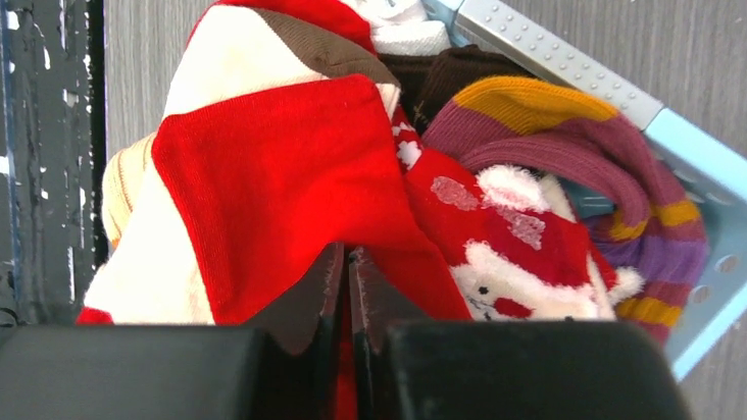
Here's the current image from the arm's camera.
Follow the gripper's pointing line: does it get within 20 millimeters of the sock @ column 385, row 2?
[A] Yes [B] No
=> B
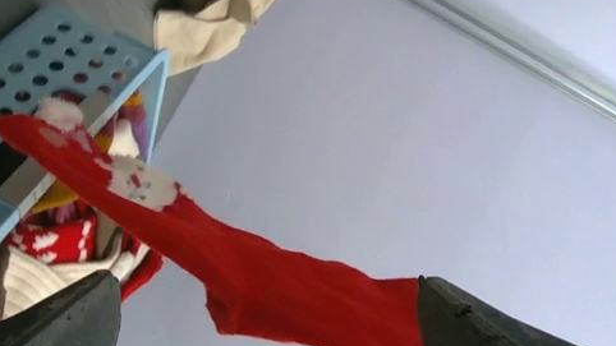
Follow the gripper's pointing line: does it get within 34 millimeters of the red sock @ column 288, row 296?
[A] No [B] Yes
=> A
